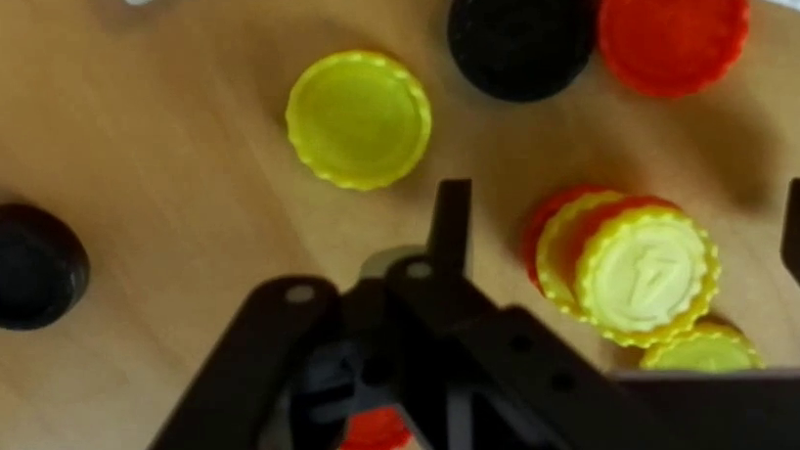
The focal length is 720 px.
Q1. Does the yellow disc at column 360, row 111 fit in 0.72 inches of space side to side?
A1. No.

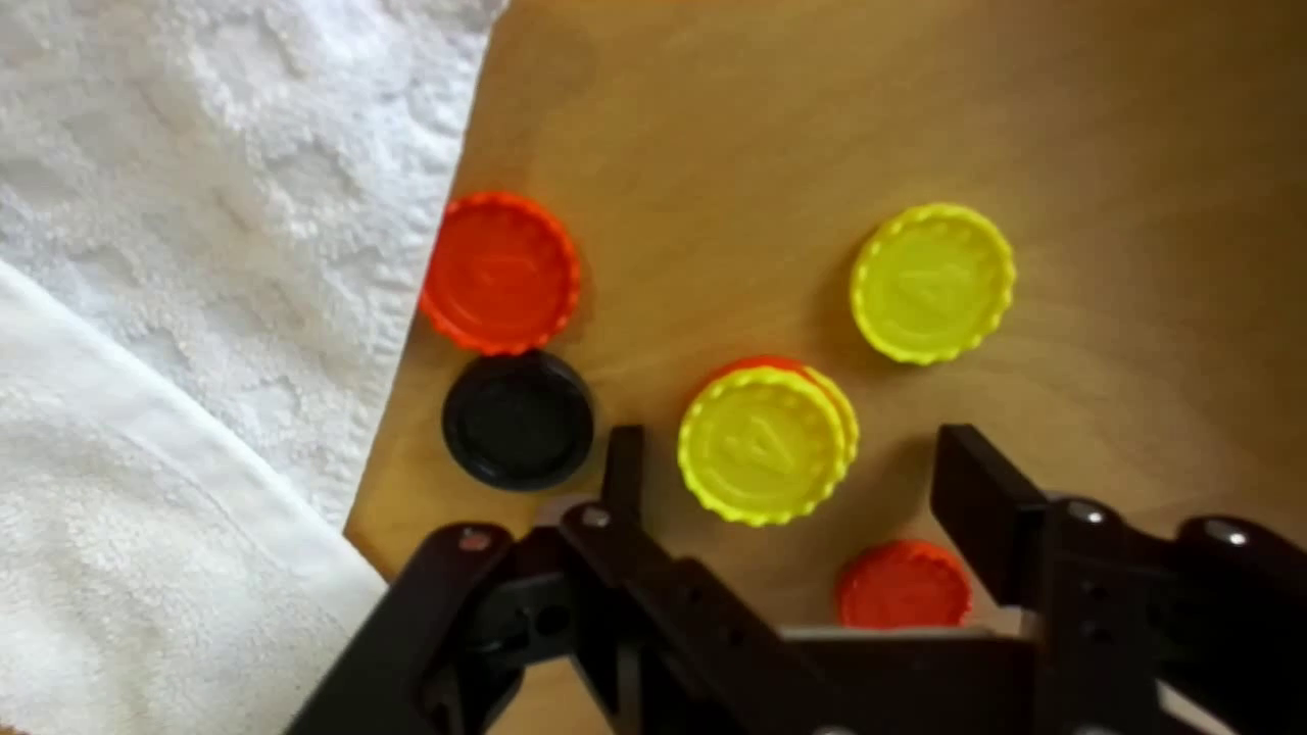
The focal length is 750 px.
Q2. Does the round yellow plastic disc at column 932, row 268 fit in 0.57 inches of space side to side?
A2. No.

